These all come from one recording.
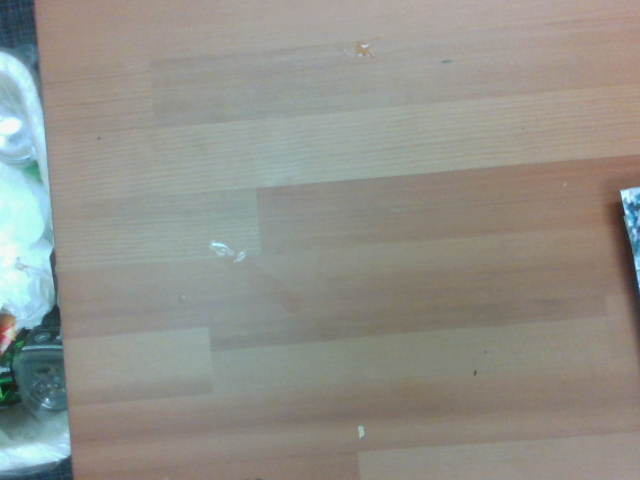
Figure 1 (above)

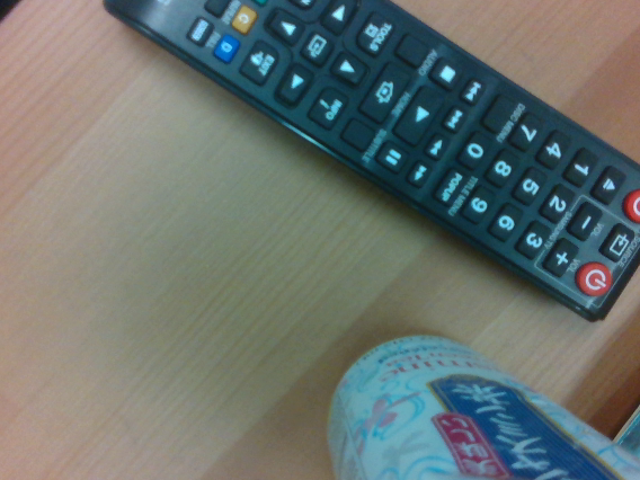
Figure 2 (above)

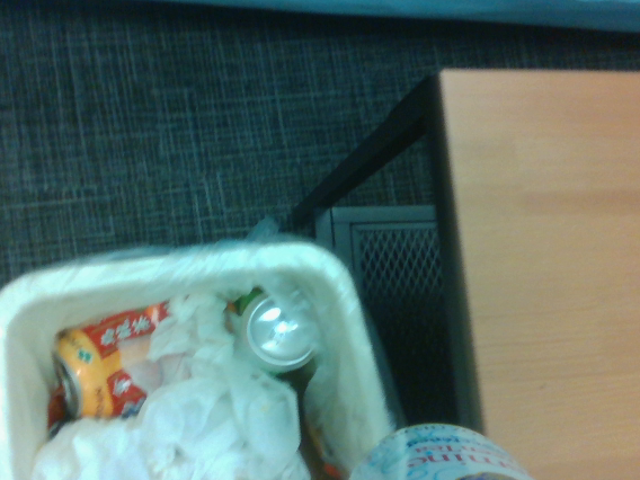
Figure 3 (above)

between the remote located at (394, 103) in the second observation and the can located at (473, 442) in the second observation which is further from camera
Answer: the remote
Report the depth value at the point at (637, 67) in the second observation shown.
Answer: 21.0 cm
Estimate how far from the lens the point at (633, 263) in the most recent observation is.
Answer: 36.6 cm
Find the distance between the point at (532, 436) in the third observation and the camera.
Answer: 34.6 cm
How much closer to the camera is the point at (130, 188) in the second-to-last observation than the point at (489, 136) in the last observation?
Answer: 15.7 cm
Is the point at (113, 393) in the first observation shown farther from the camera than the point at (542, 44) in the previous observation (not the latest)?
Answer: yep
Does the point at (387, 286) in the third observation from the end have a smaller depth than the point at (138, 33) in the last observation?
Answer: yep
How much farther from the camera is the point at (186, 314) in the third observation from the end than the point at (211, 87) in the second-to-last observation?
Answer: 23.0 cm
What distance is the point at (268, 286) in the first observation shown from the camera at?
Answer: 43.0 cm
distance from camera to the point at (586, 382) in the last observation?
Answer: 35.4 cm
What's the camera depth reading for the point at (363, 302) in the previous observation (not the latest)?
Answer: 20.4 cm
